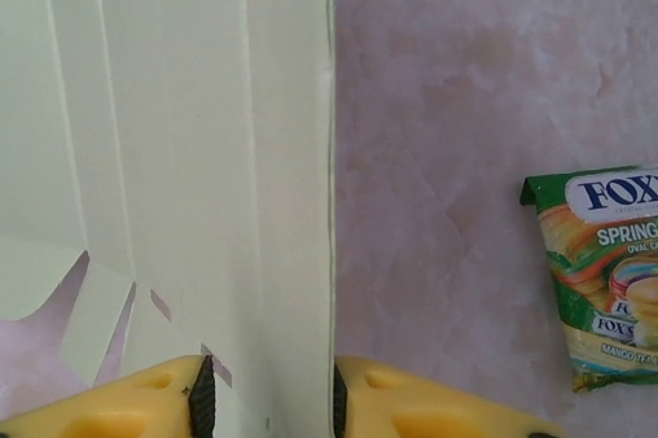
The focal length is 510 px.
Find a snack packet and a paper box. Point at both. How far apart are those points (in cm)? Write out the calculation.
Snack packet: pixel (609, 222), depth ≈ 33.7 cm
Paper box: pixel (96, 57), depth ≈ 18.2 cm
Difference in the image plane ≈ 29.8 cm
Depth difference = 33.7 − 18.2 = 15.5 cm
Distance = √(difference in the image plane² + depth difference²) = √(29.8² + 15.5²) = 33.6 cm
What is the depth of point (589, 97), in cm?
38.7
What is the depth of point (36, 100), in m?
0.216
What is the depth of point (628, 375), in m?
0.321
